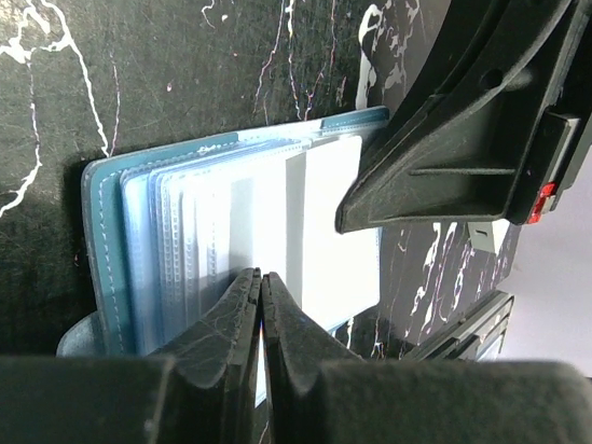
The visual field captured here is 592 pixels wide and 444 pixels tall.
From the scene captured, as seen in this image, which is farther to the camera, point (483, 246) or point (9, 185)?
point (483, 246)

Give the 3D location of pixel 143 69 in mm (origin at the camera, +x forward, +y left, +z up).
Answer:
(120, 40, 40)

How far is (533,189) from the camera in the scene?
20.7 centimetres

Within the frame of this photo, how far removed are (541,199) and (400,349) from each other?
0.182 metres

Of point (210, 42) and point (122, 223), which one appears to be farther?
point (210, 42)

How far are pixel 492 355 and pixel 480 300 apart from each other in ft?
0.625

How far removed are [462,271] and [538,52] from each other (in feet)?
0.963

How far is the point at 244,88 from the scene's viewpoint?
0.501 feet

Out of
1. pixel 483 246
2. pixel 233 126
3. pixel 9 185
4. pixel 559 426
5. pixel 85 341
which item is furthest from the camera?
pixel 483 246

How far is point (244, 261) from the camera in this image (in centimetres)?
14.8

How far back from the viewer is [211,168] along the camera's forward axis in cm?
12.9

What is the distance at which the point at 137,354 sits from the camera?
0.128 metres

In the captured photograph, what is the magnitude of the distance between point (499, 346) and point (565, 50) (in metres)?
0.638

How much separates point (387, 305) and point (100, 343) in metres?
0.219

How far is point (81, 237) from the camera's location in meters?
0.116

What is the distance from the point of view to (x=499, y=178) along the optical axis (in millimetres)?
213

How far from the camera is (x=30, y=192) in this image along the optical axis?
102 mm

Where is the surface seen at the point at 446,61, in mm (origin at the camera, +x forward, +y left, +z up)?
(202, -63, 68)

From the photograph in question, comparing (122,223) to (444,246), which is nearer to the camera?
(122,223)

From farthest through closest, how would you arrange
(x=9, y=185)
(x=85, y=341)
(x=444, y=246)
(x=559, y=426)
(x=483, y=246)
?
(x=483, y=246)
(x=444, y=246)
(x=85, y=341)
(x=9, y=185)
(x=559, y=426)

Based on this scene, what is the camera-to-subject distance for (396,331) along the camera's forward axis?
0.336 m

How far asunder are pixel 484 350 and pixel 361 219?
537mm

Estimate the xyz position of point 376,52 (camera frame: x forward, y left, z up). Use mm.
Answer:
(220, -37, 79)
